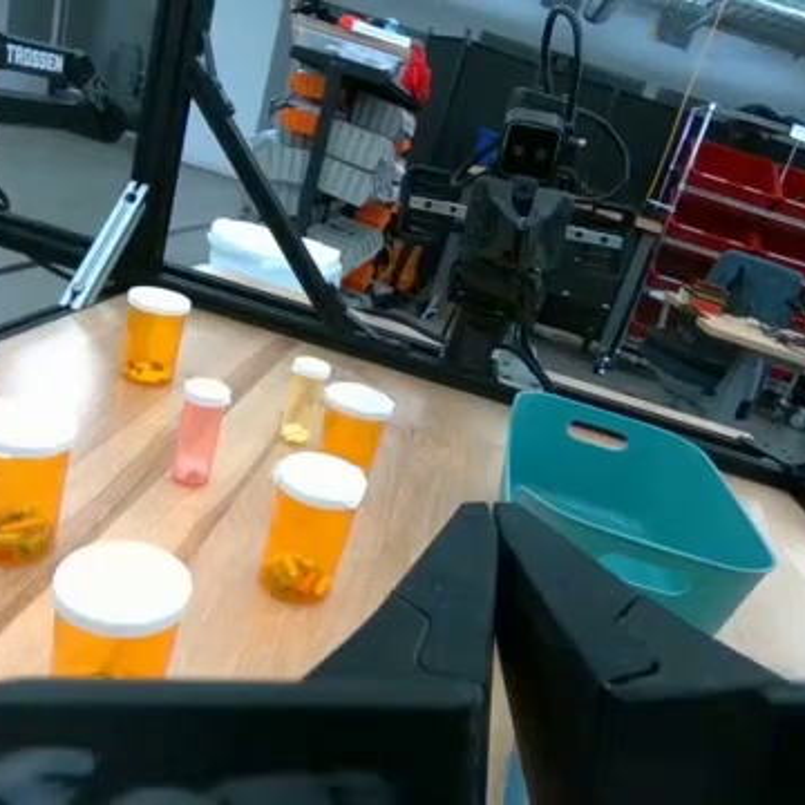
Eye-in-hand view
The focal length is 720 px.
Prompt: If this photo were printed and then turned round through a full circle, which side would the white cap at <124, 584> be on, left or right?
Response: left

Prompt: From the camera's view, which side of the gripper, left or right, is opposite the side the pink bottle at <206, 392> is on?
Response: right

Prompt: A robot reported the white cap at <124, 584> as the more distant object compared with the pink bottle at <206, 392>. Was that report accurate?
Response: no

Prompt: Quick one, camera's view: which side of the white cap at <124, 584> is closer to the gripper, left or right?
Response: right

